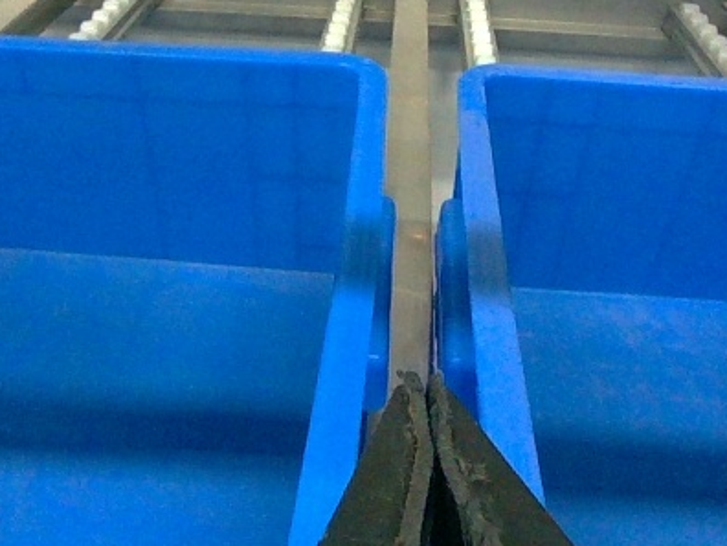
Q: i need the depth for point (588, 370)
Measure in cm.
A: 45.8cm.
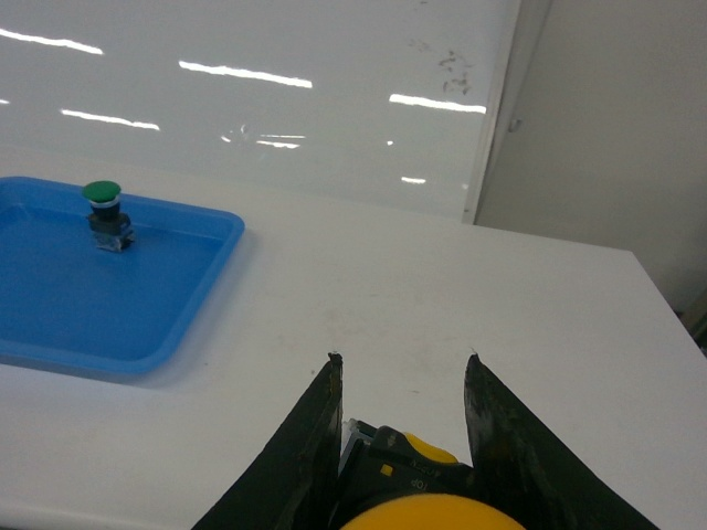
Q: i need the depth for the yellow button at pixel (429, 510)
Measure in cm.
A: 6.2cm.
